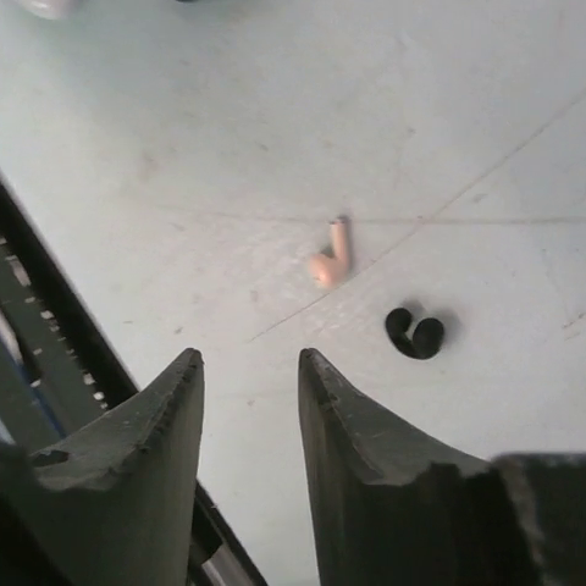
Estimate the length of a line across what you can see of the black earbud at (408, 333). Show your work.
Physical size ≈ 2.6 cm
Opposite edges: (384, 325), (441, 344)
Apparent size = sqrt((441 - 384)^2 + (344 - 325)^2) = 60 px
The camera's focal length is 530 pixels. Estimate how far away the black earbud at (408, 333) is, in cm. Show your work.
Distance = focal length * physical size / apparent size = 530 * 2.6 / 60 = 23.0 cm
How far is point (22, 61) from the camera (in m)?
0.320
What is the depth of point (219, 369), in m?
0.303
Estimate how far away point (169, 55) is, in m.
0.268
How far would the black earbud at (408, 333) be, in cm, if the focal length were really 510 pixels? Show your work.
Distance = focal length * physical size / apparent size = 510 * 2.6 / 60 = 22.1 cm
